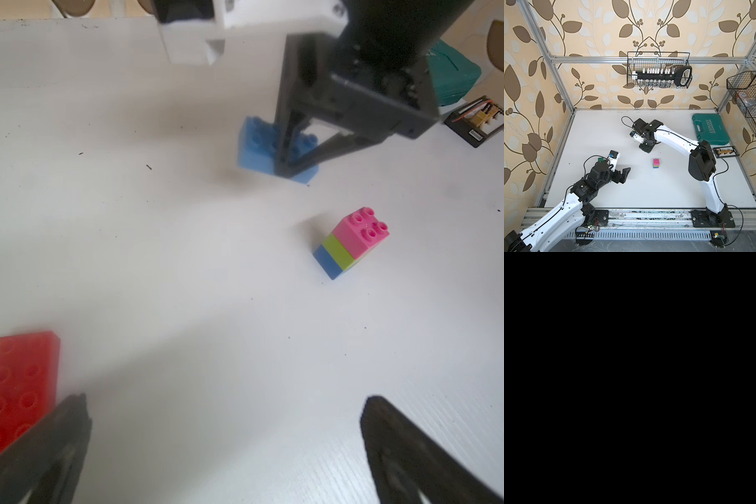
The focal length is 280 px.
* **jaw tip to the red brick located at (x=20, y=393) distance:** 14.7 centimetres
